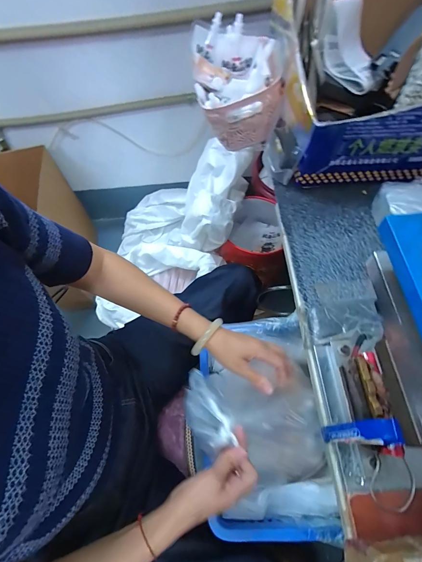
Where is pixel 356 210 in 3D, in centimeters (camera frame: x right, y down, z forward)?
(26.9, -12.5, 53.5)

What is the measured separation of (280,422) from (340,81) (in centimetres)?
71.9

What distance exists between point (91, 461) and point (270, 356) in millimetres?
279

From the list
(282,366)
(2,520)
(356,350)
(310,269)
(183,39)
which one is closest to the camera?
(2,520)

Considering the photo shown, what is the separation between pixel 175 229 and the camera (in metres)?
1.336

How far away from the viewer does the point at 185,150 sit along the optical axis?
116.5 cm

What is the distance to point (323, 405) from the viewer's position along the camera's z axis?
39.2 centimetres

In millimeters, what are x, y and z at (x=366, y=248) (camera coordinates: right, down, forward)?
(267, -51, 496)

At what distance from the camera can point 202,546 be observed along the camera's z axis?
1.331 feet

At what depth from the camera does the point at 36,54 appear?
0.924m

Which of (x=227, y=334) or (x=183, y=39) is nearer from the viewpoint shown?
(x=227, y=334)

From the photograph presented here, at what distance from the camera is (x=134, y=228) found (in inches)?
52.31

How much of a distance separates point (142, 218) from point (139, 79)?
52.4cm

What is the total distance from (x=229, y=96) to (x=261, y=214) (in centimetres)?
54.0

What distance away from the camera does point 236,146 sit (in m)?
0.642

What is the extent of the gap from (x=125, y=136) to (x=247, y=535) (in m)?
1.223

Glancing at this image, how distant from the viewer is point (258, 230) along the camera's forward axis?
42.81 inches

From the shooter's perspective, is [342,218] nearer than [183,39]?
Yes

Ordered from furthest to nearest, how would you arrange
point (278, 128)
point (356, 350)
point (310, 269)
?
point (278, 128), point (310, 269), point (356, 350)

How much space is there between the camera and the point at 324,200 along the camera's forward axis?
552 millimetres

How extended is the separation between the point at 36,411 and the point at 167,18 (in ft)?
3.374

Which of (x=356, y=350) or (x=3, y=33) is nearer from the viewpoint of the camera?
(x=356, y=350)

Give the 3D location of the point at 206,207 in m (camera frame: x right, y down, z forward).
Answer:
(-0.014, -0.212, 0.867)
